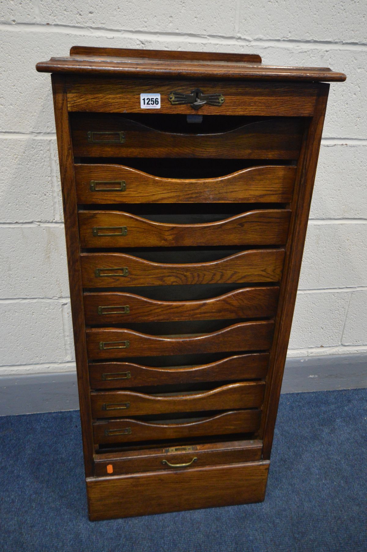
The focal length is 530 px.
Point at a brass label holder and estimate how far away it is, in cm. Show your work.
Position in the image: (110, 182)
Opposite edges: (89, 185), (126, 185)
Apparent span = 126 - 89 = 37 px
True span ≈ 7.1 cm
Distance from the camera = focal length × true span / apparent span = 530 × 7.1 / 37 = 101.7 cm
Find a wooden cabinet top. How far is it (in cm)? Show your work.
Position in the image: (179, 65)
Opposite edges: (38, 63), (345, 76)
Apparent span = √((345 - 38)² + (76 - 63)²) = 307 px
True span ≈ 56.4 cm
Distance from the camera = focal length × true span / apparent span = 530 × 56.4 / 307 = 97.4 cm
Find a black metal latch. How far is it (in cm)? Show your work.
Position in the image: (196, 98)
Opposite edges: (168, 98), (223, 99)
Apparent span = √((223 - 168)² + (99 - 98)²) = 55 px
True span ≈ 10.2 cm
Distance from the camera = focal length × true span / apparent span = 530 × 10.2 / 55 = 98.3 cm
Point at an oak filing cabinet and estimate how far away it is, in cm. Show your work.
Position in the image: (182, 265)
Opposite edges: (172, 510), (189, 53)
Apparent span = √((189 - 172)² + (510 - 53)²) = 457 px
True span ≈ 97.6 cm
Distance from the camera = focal length × true span / apparent span = 530 × 97.6 / 457 = 113.2 cm
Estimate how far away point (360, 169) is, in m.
1.55
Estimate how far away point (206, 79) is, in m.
0.97
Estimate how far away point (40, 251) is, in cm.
150.3
